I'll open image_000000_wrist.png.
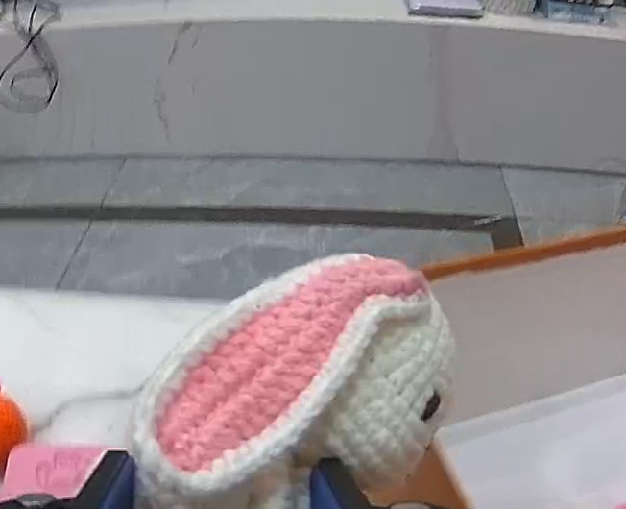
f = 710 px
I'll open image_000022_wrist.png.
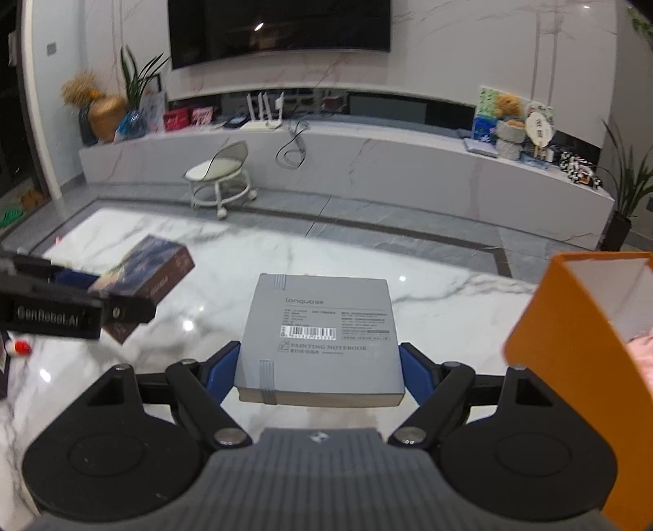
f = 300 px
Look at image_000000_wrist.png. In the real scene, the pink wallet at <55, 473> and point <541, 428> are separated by 0.3 metres, point to point.
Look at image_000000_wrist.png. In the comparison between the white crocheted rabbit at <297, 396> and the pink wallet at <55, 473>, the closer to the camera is the white crocheted rabbit.
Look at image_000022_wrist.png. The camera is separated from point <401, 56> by 1.1 metres.
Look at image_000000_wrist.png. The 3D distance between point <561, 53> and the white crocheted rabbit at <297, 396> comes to 1.4 metres.
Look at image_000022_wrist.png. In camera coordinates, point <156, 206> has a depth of 1.5 metres.
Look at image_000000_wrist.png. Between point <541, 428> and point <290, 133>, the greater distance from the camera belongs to point <290, 133>.
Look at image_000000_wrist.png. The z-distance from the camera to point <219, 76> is 1.4 metres.
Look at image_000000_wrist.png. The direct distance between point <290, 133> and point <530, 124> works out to 0.5 metres.
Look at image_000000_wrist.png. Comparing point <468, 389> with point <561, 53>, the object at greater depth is point <561, 53>.
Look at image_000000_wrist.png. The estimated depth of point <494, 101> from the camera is 1.4 metres.
